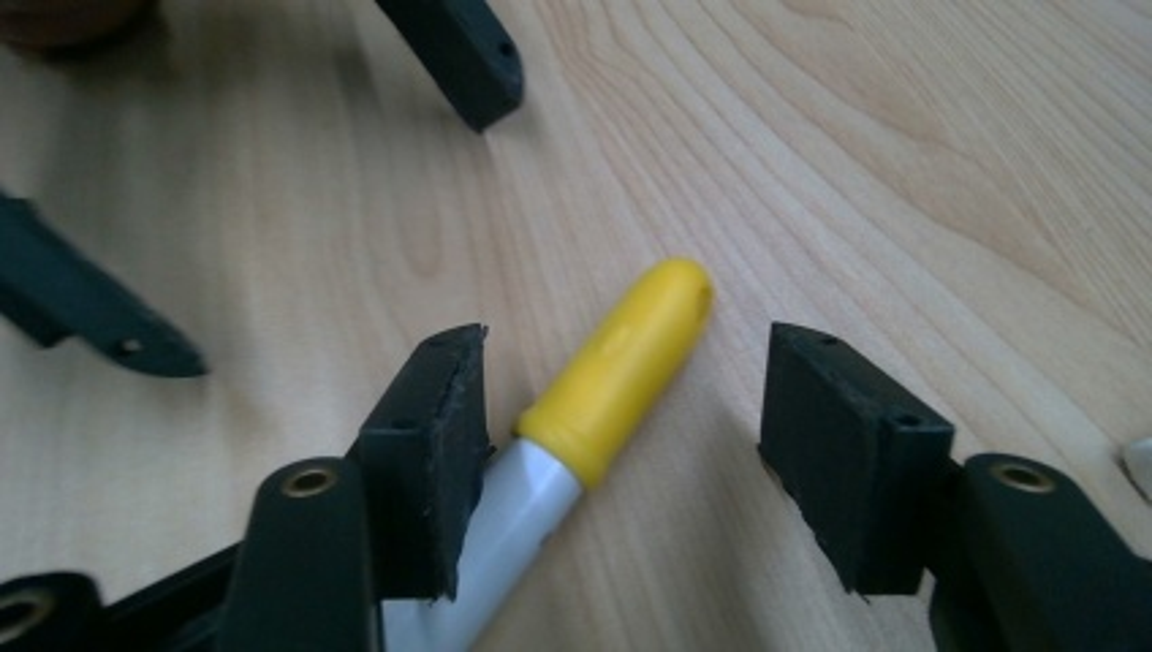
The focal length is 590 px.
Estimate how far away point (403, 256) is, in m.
0.127
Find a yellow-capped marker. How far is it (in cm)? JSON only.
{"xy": [582, 419], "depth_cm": 9.3}
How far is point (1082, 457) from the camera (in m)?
0.108
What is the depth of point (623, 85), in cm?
15.4
